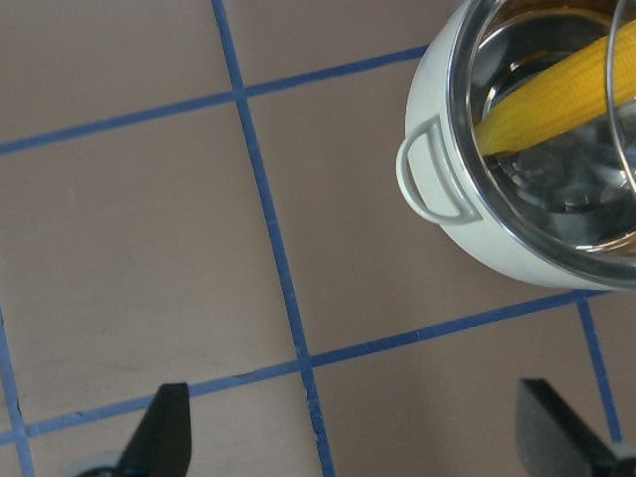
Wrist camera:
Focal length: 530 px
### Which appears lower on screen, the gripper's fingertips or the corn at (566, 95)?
The gripper's fingertips are lower in the image.

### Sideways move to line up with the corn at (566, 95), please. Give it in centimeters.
Just about 16.7 centimeters to the right.

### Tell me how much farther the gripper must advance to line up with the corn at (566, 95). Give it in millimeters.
Around 220 millimeters to go.

